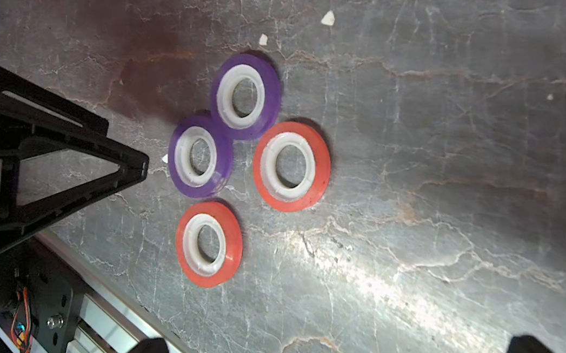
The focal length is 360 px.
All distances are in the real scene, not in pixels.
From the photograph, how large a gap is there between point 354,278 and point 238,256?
8.3 centimetres

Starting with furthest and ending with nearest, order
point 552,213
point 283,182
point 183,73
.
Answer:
1. point 183,73
2. point 283,182
3. point 552,213

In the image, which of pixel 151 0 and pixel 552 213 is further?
pixel 151 0

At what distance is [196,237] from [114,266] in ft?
0.325

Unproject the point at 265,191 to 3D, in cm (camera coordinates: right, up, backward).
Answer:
(-1.0, -0.8, -23.4)

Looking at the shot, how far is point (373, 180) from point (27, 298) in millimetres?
345

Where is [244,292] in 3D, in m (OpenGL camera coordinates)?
(-0.024, -0.072, -0.256)

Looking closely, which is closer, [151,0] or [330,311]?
[330,311]

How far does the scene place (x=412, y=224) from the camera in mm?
191

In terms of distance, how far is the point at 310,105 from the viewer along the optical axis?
22.4 cm

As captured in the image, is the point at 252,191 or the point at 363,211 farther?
the point at 252,191

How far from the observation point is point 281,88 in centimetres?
23.4

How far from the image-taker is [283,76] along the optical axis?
233mm

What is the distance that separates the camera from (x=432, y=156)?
0.184 m

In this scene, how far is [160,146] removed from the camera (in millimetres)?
298

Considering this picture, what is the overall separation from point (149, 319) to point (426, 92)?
261 millimetres

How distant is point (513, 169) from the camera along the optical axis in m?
0.163

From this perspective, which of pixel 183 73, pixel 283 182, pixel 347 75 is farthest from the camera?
pixel 183 73

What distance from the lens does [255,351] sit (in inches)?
9.91

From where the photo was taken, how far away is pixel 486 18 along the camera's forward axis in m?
0.167

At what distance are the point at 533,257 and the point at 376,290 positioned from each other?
8.2 cm

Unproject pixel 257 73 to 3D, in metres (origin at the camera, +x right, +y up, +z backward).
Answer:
(-0.015, 0.063, -0.236)

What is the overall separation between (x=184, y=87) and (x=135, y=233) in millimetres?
117
